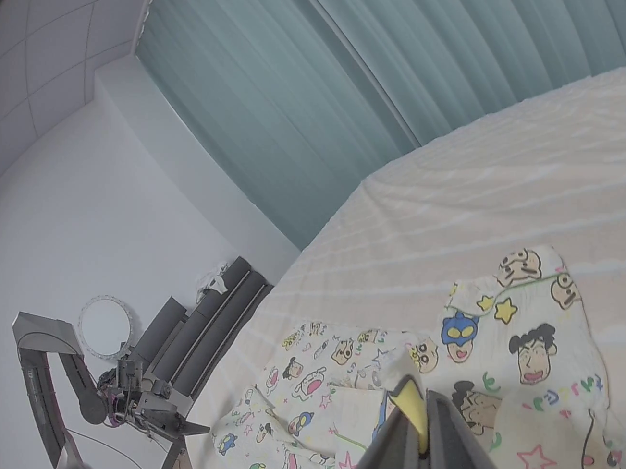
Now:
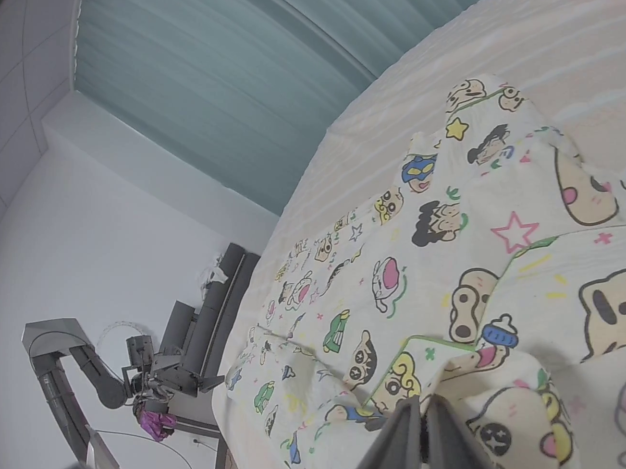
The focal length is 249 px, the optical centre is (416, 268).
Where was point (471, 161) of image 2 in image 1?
[512, 350]
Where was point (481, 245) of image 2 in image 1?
[505, 467]
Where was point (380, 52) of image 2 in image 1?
[428, 120]
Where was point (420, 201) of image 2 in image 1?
[455, 375]
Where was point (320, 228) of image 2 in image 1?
[341, 319]
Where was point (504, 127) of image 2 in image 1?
[552, 333]
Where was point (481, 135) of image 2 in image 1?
[527, 324]
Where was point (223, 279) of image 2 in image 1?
[222, 290]
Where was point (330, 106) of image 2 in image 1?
[369, 158]
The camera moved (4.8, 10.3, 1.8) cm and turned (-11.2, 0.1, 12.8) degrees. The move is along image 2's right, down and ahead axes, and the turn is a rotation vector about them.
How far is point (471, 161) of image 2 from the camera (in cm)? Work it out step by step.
Match in image 1: (512, 350)
Lens distortion: too large to triangulate
Depth ≈ 20.0 cm
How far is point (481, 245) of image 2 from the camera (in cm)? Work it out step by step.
Match in image 1: (505, 467)
Lens distortion: too large to triangulate
Depth ≈ 14.0 cm
